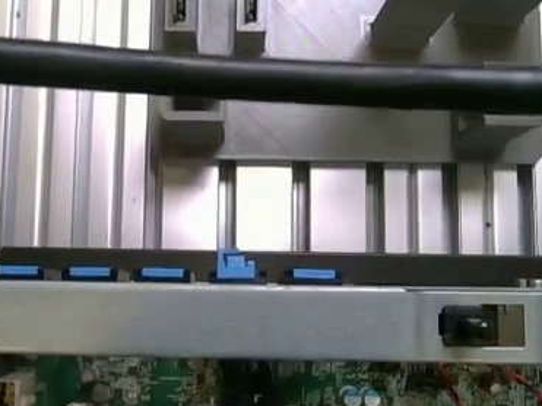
Which of these two is further from the camera: the spot at pixel (x=180, y=314), the spot at pixel (x=263, y=21)?
My answer is the spot at pixel (x=263, y=21).
Is the spot at pixel (x=5, y=371) less than 20 cm from the camera? True or false?
False.
quick q: the spot at pixel (x=225, y=342) under 9.1 cm from the cam? True or false?
False.
